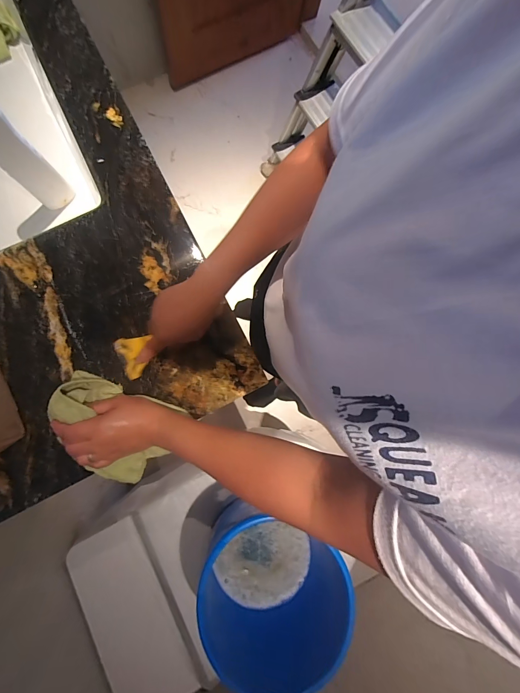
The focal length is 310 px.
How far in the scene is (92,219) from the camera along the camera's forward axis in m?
0.46

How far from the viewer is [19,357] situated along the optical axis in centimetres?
42.6

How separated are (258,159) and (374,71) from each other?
1.28 metres

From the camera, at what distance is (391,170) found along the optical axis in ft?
0.59

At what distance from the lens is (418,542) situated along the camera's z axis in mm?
228

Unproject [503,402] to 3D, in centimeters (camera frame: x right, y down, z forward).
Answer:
(10.6, 2.2, 15.6)

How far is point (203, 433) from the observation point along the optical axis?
14.96 inches

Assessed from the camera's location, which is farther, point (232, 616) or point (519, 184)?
point (232, 616)

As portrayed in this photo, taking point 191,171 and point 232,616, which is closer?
point 232,616

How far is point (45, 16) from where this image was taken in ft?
1.52

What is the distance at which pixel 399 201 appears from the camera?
18.0 centimetres

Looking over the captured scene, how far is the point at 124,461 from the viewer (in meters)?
0.43

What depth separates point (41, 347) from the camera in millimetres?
433

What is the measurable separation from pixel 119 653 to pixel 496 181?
1.05 metres

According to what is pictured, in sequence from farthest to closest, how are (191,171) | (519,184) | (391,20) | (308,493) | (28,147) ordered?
(191,171), (391,20), (28,147), (308,493), (519,184)

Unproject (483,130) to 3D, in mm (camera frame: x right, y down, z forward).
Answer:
(104, -103, 147)

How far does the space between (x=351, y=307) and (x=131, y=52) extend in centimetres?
176.6

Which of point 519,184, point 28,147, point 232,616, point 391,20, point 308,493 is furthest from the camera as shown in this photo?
point 391,20

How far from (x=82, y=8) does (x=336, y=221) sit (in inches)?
65.30

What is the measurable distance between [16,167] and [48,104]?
0.26m

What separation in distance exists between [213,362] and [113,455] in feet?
0.58

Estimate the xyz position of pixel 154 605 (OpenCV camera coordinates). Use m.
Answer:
(-0.249, 0.580, 0.768)

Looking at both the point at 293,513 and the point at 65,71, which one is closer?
the point at 293,513
